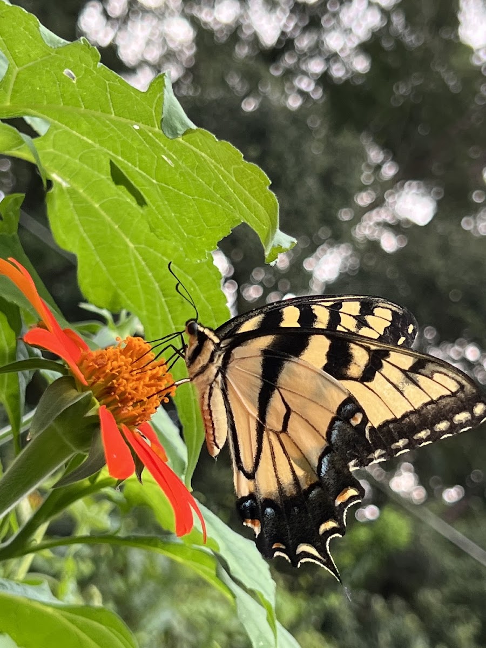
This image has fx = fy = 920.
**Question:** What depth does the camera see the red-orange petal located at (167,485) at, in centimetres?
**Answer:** Around 19.1 cm

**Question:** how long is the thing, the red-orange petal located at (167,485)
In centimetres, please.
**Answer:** Around 3.0 cm

